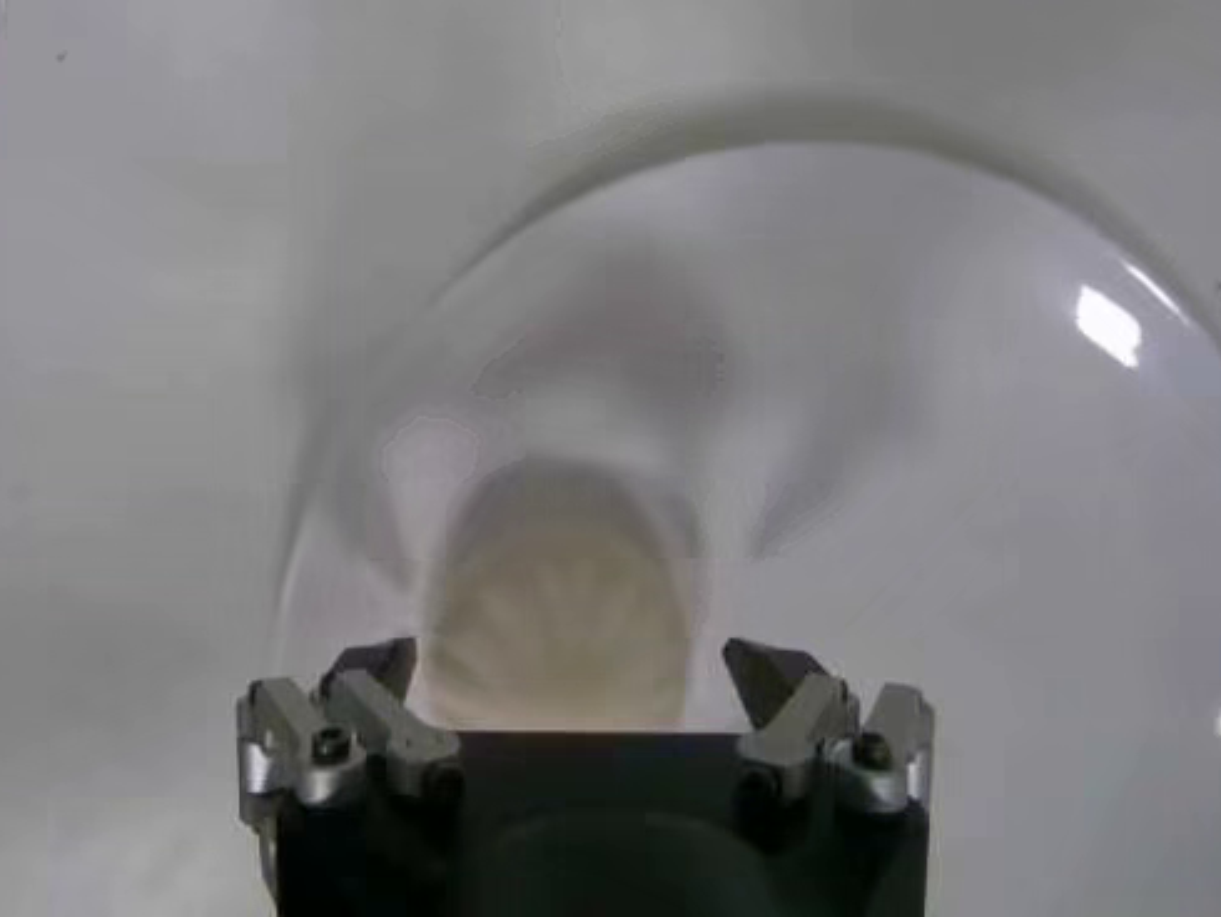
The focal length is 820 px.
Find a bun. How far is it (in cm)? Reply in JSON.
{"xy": [556, 599], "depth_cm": 25.9}
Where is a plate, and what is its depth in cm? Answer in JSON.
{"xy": [1027, 447], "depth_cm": 26.0}
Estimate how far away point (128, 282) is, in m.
0.25
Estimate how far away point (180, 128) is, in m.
0.25
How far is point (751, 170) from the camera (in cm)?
24.3
